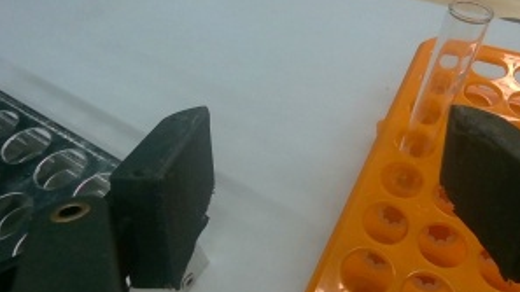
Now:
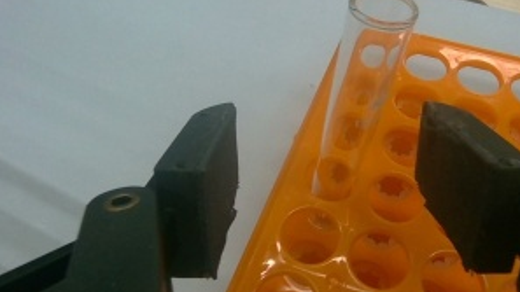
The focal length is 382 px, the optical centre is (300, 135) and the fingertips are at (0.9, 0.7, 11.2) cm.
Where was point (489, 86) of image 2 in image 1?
out of view
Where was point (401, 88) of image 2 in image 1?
[469, 84]
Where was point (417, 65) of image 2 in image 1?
[481, 69]
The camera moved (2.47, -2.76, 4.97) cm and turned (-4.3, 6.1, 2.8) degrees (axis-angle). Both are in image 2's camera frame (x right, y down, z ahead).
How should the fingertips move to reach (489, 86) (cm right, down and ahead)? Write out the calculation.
Same point in image 1: out of view, so can't triangulate
Depth ≈ 16.9 cm
Right of the camera = (x − centre x) × depth ÷ focal length = (489 − 300) × 16.9 ÷ 382 = 8.4 cm
Down from the camera = (y − centre y) × depth ÷ focal length = (86 − 135) × 16.9 ÷ 382 = -2.2 cm
From the fingertips = (right, down, depth) − fingertips = (8.4, -2.2, 16.9) − (0.9, 0.7, 11.2) = (7.5, -2.9, 5.7) cm
Would closing now pinch that exact spot? no
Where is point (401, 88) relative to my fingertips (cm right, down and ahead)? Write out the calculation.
Same point in image 1: (469, 84)
Lens distortion: small
Without the rotation = (469, 84) rotated by (4.3, -6.1, -2.8) degrees = (421, 50)
Shift in y = 50 − 88 = -38 px
Pixels from centre = 50 − 135 = -85 px
Depth = (focal length × move down − pixels from centre × move ahead) ÷ shift = (382 × (-2.76) − (-85) × 4.97) ÷ (-38) = (-1054.32 − (-422.45)) ÷ (-38) = -631.87 ÷ (-38) = 16.6 cm
Right of the camera = (x − centre x) × depth ÷ focal length = (401 − 300) × 16.6 ÷ 382 = 4.4 cm
Down from the camera = (y − centre y) × depth ÷ focal length = (88 − 135) × 16.6 ÷ 382 = -2.0 cm
From the fingertips = (right, down, depth) − fingertips = (4.4, -2.0, 16.6) − (0.9, 0.7, 11.2) = (3.5, -2.7, 5.4) cm
Would closing now pinch that exact spot? no
